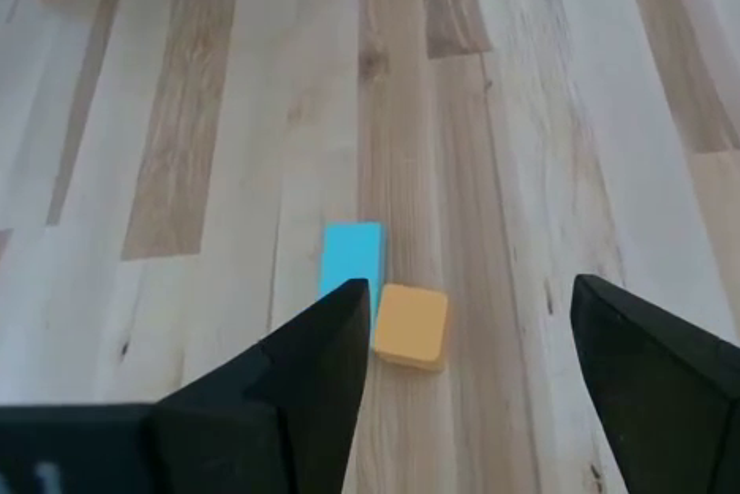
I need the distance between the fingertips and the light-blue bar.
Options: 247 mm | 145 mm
145 mm
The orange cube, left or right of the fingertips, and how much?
Left 16 mm.
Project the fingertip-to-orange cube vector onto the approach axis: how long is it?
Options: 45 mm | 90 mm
90 mm
